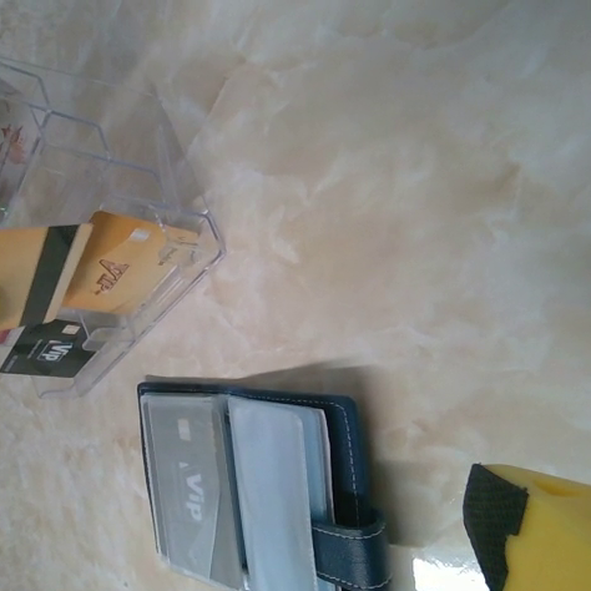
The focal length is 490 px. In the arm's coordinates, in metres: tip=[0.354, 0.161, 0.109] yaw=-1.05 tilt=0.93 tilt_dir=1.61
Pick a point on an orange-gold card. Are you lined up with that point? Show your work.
Orange-gold card: pixel (107, 267)
Spot straight below the gripper: (460, 399)
Error right in the image ~ -0.166 m
Error up in the image ~ 0.044 m
Image right, in the arm's axes = (cos(yaw), sin(yaw)) = (cos(-1.05), sin(-1.05)) = (0.498, -0.867)
Image up, in the arm's axes = (-sin(yaw), cos(yaw)) = (0.867, 0.498)
Move = error right * image right + error up * image up = -0.166 * (0.498, -0.867) + 0.044 * (0.867, 0.498) = (-0.045, 0.166) m
Target = tip + move = (0.354, 0.161) + (-0.045, 0.166) = (0.309, 0.327) m
Distance to move = sqrt((-0.045)**2 + 0.166**2) = 0.172 m
Lined up (within 0.02 m)? 0.172 >= 0.02, so no
